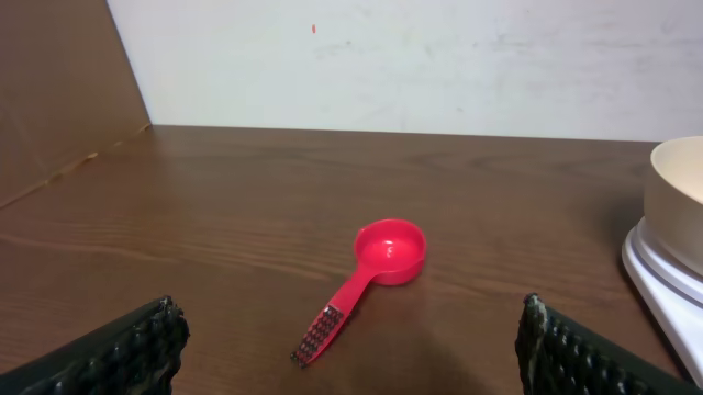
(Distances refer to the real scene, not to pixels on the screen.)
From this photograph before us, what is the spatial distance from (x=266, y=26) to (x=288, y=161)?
21.9 centimetres

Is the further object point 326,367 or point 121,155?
point 121,155

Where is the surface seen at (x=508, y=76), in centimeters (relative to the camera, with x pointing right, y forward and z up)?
(22.7, 52.9, 18.1)

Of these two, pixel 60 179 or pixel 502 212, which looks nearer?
pixel 502 212

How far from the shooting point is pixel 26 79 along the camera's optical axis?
1.565ft

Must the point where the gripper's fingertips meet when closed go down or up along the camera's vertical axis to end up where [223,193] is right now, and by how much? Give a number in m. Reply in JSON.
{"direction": "up", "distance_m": 0.039}

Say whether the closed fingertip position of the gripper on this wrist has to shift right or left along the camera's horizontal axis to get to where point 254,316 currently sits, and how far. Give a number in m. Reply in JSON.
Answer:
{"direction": "left", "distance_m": 0.083}

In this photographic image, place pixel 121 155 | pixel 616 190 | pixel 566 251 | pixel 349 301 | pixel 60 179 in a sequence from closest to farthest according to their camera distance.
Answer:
1. pixel 349 301
2. pixel 566 251
3. pixel 616 190
4. pixel 60 179
5. pixel 121 155

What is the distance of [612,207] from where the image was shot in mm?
404

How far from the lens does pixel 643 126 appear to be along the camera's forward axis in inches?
20.97

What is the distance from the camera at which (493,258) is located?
1.122 ft

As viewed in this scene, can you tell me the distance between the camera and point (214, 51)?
1.935 feet

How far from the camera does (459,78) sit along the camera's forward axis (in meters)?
0.542

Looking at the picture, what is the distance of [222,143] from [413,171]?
1.070ft

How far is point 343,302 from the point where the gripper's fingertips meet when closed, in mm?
196

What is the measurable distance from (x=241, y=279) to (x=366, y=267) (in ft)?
0.388

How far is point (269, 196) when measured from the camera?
1.481 ft

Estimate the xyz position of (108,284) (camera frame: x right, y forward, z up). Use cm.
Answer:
(-23.1, 33.0, -8.2)

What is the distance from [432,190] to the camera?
450mm

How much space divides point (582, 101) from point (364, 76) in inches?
13.04

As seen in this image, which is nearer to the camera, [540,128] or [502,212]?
[502,212]

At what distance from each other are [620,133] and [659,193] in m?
0.349

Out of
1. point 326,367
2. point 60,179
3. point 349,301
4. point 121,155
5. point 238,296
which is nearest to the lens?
point 326,367

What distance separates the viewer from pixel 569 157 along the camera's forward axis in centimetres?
51.1

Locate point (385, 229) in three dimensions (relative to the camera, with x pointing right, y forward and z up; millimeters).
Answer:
(29, 347, -31)

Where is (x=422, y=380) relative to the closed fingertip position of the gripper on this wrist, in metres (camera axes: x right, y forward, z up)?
(0.047, 0.149, -0.092)

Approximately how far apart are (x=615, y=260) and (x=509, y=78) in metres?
0.309
